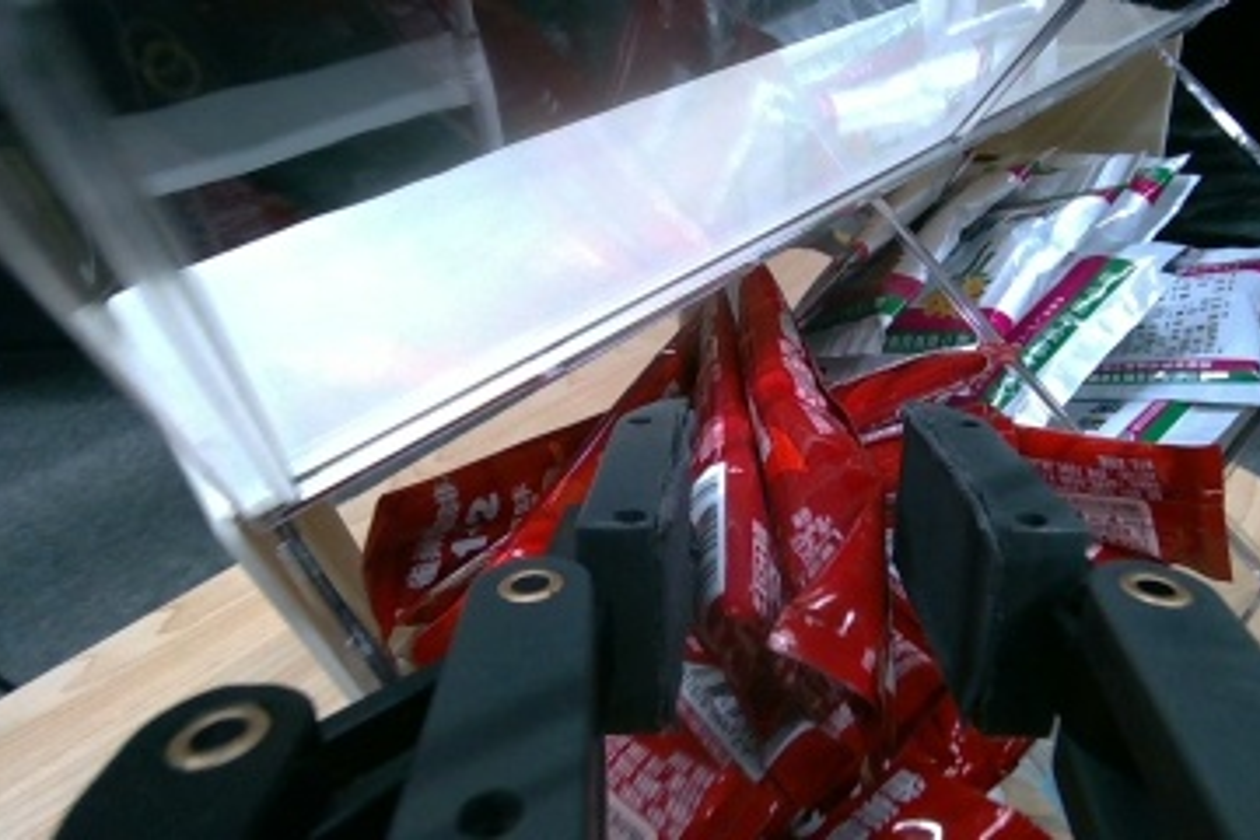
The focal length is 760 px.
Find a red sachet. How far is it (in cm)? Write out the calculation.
Location: (827, 495)
Edge pixels: (766, 491), (881, 480)
Span in pixels = sqrt((881 - 766)**2 + (491 - 480)**2) = 116 px
True span ~ 1.5 cm
Depth = focal length * true span / span in pixels = 760 * 1.5 / 116 = 9.8 cm
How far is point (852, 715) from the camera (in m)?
0.086
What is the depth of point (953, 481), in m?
0.082
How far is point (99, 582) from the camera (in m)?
1.116
